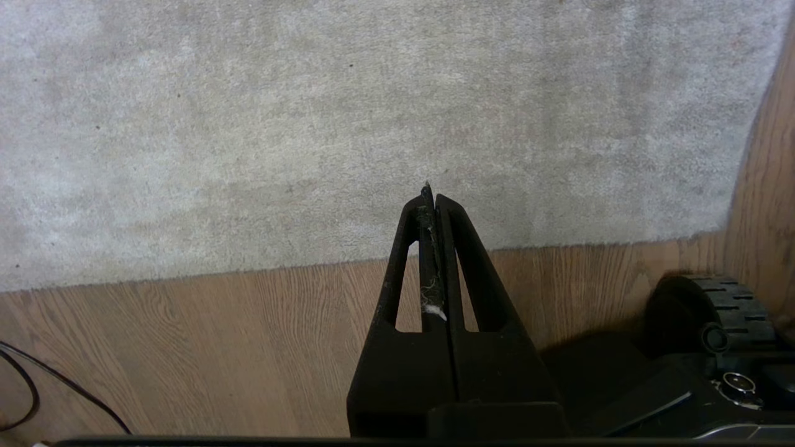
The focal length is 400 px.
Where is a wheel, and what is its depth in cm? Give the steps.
Location: (694, 302)
Edges: (644, 316), (765, 311)
Size in the image = √((765 - 644)² + (316 - 311)²) = 121 px
Real size ≈ 13.9 cm
Distance from the camera = focal length × real size / size in the image = 400 × 13.9 / 121 = 46.0 cm
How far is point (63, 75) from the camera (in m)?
0.451
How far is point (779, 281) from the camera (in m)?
0.521
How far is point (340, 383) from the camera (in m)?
0.641
